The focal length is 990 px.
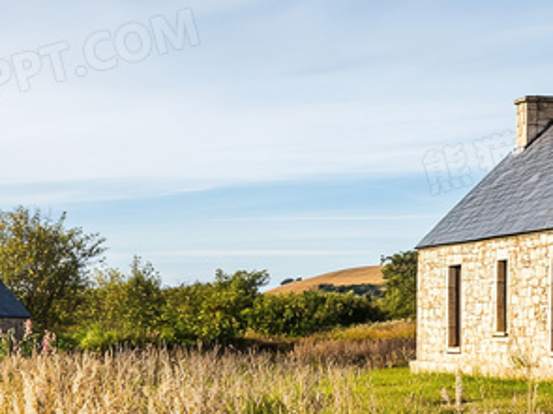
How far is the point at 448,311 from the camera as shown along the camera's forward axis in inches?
815

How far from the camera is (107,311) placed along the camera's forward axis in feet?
133

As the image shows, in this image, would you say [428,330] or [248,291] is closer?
[428,330]

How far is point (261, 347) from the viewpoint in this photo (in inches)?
1129

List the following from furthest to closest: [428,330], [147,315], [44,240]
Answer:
[44,240] > [147,315] > [428,330]

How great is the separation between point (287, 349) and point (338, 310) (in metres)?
7.25

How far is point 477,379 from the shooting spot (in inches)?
683

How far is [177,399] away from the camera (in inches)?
205

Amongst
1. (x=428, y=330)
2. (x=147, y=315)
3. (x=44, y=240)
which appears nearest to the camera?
(x=428, y=330)

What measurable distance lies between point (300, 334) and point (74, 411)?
90.2ft

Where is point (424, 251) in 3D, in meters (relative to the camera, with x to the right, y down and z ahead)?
(3.37, 1.03, 22.37)

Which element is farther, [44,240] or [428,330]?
[44,240]

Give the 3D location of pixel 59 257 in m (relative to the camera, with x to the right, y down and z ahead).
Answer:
(-10.37, 2.44, 47.16)

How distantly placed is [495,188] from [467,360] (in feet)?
14.0

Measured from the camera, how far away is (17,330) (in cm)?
3680

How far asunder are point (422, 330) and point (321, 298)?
13.8m

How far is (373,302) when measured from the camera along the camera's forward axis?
38.7 meters

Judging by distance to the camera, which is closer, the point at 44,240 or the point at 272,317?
the point at 272,317

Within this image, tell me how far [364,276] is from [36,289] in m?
27.1

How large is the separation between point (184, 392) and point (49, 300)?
4262 cm

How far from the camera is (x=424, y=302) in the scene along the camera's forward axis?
2209cm

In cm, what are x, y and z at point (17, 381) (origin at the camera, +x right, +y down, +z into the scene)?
(-210, 142, 798)

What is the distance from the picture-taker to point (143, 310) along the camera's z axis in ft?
104
